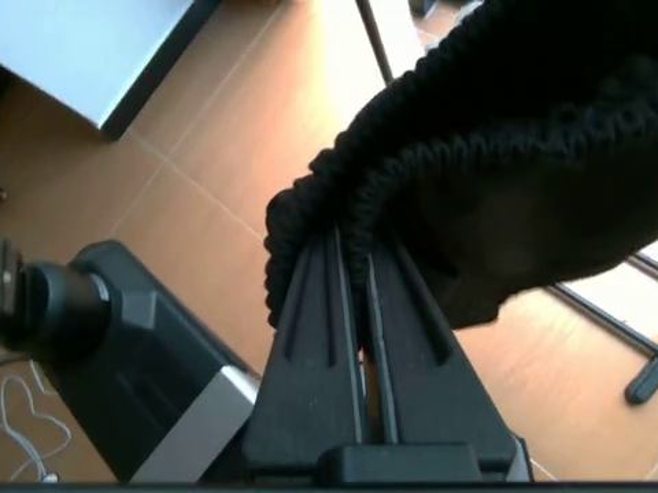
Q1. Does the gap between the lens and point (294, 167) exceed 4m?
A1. no

